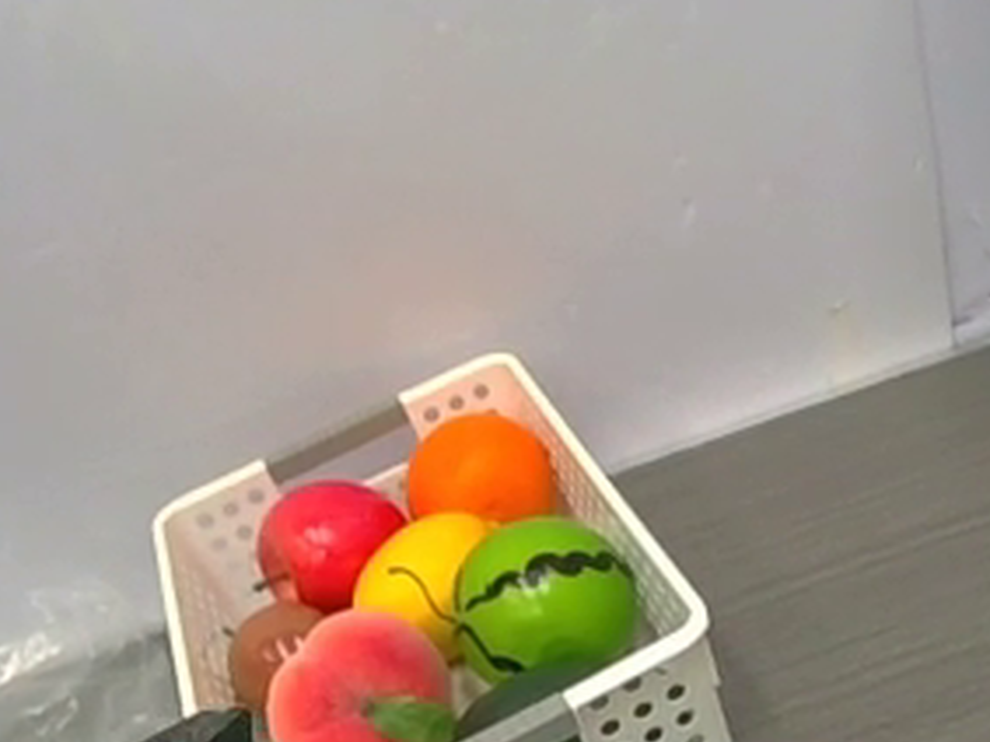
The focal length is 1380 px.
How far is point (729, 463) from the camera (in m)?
0.758
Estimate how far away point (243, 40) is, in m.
0.650
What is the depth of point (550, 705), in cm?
51.5
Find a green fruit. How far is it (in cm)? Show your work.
Pixel: (543, 589)
Opposite edges: (458, 609), (630, 581)
Size in the image = sqrt((630 - 458)**2 + (609 - 581)**2) = 174 px
Actual size ~ 7.6 cm
Depth = focal length * actual size / size in the image = 1380 * 7.6 / 174 = 60.3 cm
